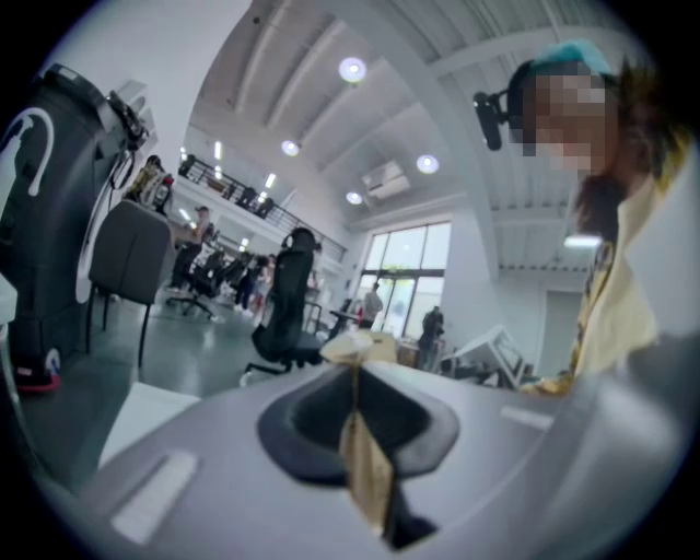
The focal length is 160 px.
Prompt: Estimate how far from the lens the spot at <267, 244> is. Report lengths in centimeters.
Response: About 536.8 cm from the camera.

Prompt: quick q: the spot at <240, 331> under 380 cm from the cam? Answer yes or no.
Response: yes

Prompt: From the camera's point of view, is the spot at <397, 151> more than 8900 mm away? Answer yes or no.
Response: no

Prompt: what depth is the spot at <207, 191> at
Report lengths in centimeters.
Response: 354.3 cm, roughly.

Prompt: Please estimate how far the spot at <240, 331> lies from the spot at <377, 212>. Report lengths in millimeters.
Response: Somewhere around 5888 mm.

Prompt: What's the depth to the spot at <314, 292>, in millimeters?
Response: Estimated at 2782 mm.

